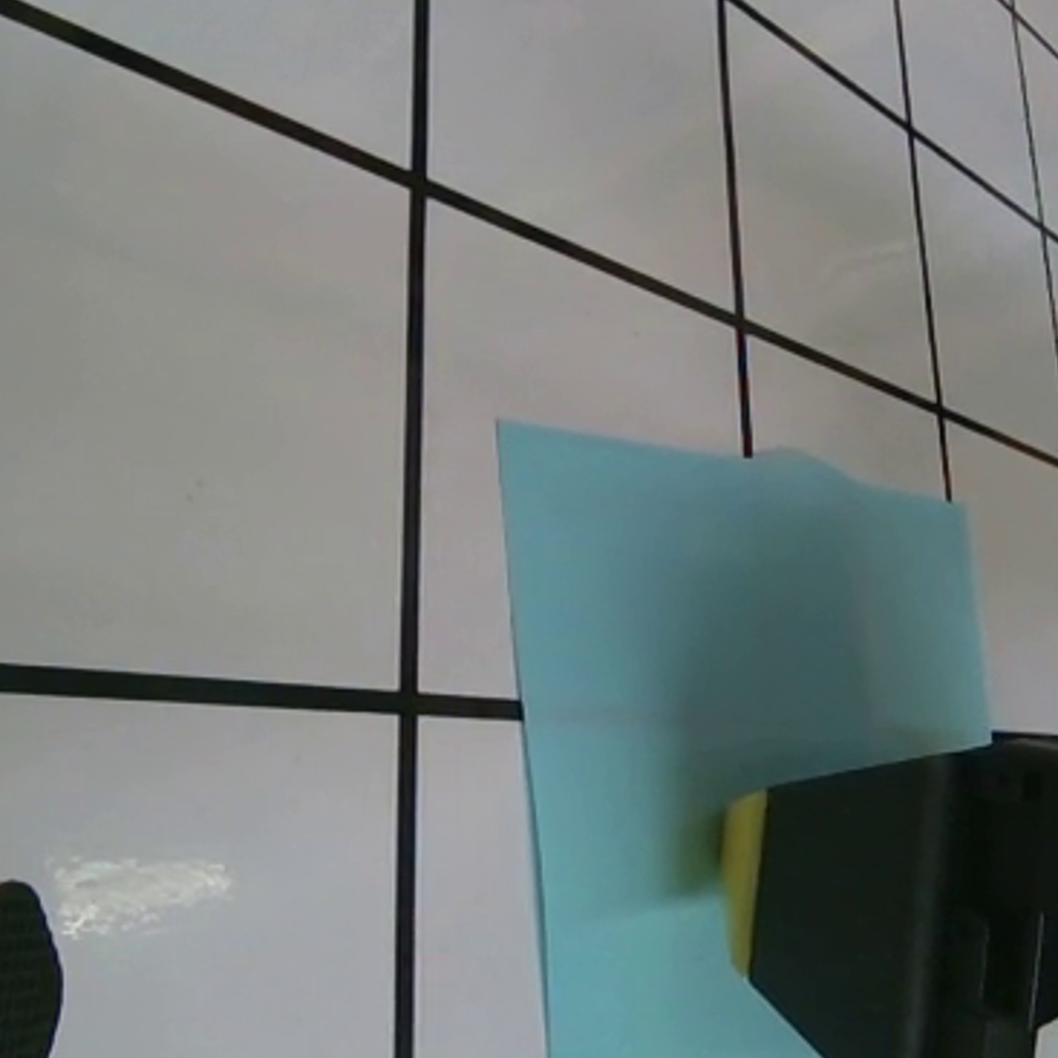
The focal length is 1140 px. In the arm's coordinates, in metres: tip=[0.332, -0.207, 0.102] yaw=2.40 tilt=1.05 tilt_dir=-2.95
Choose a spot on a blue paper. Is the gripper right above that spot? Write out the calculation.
Blue paper: pixel (736, 629)
Where the gripper would land: (117, 915)
Offset right in the image: about 0.136 m
Offset up in the image: about 0.061 m
Image right, in the arm's axes = (cos(yaw), sin(yaw)) = (cos(2.40), sin(2.40)) = (-0.737, 0.675)
Image up, in the arm's axes = (-sin(yaw), cos(yaw)) = (-0.675, -0.737)
Move = offset right * image right + offset up * image up = 0.136 * (-0.737, 0.675) + 0.061 * (-0.675, -0.737) = (-0.141, 0.047) m
Target = tip + move = (0.332, -0.207) + (-0.141, 0.047) = (0.191, -0.160) m
Length of the move = sqrt((-0.141)^2 + 0.047^2) = 0.149 m
Lined up (within 0.02 m)? 0.149 >= 0.02, so no
